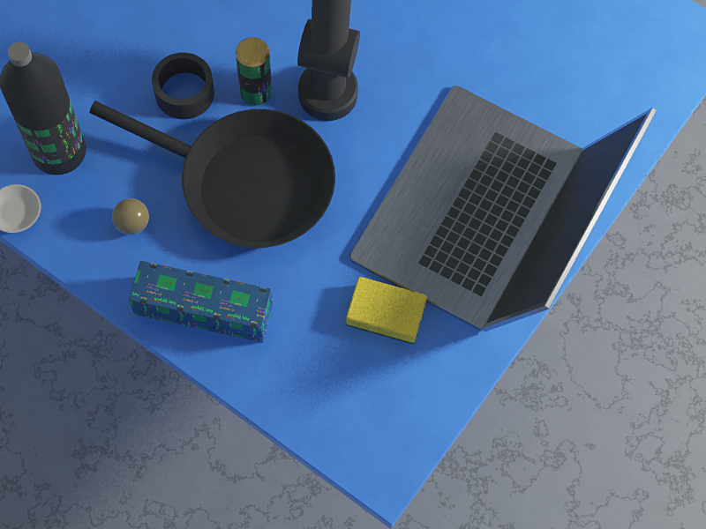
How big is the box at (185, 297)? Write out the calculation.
True span ≈ 20.9 cm
Endpoints: (132, 286), (269, 316)
Span in pixels = √((269 − 132)² + (316 − 286)²) = 140 px
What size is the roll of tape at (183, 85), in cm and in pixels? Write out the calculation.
True span ≈ 10.8 cm
Endpoints: (176, 53), (190, 118)
Span in pixels = √((190 − 176)² + (118 − 53)²) = 66 px
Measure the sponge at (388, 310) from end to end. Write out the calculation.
True span ≈ 10.8 cm
Endpoints: (351, 300), (420, 319)
Span in pixels = √((420 − 351)² + (319 − 300)²) = 72 px
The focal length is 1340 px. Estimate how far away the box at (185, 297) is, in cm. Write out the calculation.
Distance from the camera = focal length × true span ÷ span in pixels = 1340 × 20.9 ÷ 140 = 200.0 cm
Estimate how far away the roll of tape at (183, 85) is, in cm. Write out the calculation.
Distance from the camera = focal length × true span ÷ span in pixels = 1340 × 10.8 ÷ 66 = 219.3 cm
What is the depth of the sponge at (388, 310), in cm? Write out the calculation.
Distance from the camera = focal length × true span ÷ span in pixels = 1340 × 10.8 ÷ 72 = 201.0 cm
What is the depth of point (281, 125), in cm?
215.0
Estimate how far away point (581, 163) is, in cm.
211.5
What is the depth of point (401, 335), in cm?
202.6
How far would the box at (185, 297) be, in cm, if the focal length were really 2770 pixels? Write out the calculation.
Distance from the camera = focal length × true span ÷ span in pixels = 2770 × 20.9 ÷ 140 = 413.5 cm
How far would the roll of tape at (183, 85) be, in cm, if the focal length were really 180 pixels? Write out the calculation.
Distance from the camera = focal length × true span ÷ span in pixels = 180 × 10.8 ÷ 66 = 29.5 cm
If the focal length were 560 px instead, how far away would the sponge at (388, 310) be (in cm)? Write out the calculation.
Distance from the camera = focal length × true span ÷ span in pixels = 560 × 10.8 ÷ 72 = 84.0 cm
